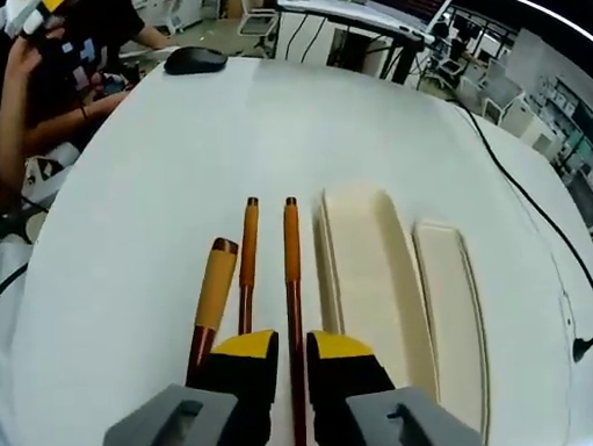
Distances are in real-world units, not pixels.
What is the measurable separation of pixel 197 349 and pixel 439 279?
16.5 centimetres

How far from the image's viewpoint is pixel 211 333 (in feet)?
0.362

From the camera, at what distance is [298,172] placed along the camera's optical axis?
0.195 m

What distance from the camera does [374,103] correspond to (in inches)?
11.93

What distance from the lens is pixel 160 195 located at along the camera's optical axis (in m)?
0.160

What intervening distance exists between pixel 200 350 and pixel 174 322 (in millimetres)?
25

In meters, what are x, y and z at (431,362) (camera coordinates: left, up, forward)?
(-0.077, -0.080, 0.107)

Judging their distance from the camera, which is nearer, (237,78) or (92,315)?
(92,315)

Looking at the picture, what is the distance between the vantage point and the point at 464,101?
1904 mm

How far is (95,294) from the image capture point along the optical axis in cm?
11.1

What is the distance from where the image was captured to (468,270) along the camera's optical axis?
163 mm

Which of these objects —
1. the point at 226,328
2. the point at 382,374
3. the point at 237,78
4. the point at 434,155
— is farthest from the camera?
the point at 237,78

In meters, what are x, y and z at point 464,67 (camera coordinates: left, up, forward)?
(-2.511, 2.294, 2.444)

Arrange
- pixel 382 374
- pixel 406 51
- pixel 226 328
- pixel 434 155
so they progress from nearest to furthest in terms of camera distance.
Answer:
pixel 382 374
pixel 226 328
pixel 434 155
pixel 406 51

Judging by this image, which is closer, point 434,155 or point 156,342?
point 156,342

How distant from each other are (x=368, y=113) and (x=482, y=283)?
23.6cm

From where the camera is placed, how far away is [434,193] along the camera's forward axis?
0.213 metres

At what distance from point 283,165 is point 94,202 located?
16.2 cm

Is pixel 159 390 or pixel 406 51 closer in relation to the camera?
pixel 159 390

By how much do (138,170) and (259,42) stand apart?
2.479 meters

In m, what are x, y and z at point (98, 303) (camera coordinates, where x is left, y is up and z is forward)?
(0.122, -0.050, 0.108)

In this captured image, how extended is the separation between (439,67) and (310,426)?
13.902 feet

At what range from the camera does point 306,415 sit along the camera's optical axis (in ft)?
0.324
